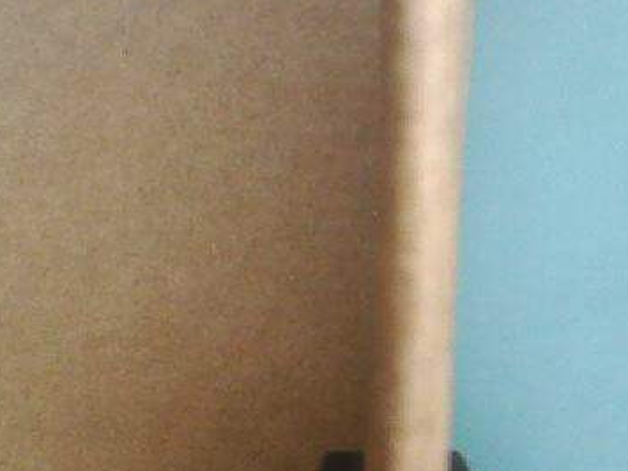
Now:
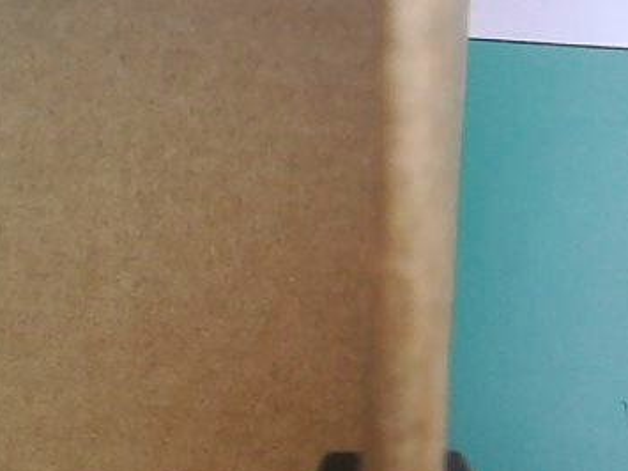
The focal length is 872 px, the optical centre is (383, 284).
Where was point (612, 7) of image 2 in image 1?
out of view
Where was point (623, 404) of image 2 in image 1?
out of view
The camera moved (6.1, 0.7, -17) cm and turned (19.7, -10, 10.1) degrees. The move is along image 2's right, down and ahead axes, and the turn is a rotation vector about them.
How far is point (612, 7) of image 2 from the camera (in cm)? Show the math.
In image 1: out of view, so can't triangulate
Depth by eye ≈ 47.0 cm
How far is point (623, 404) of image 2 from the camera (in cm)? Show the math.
In image 1: out of view, so can't triangulate
Depth by eye ≈ 41.8 cm
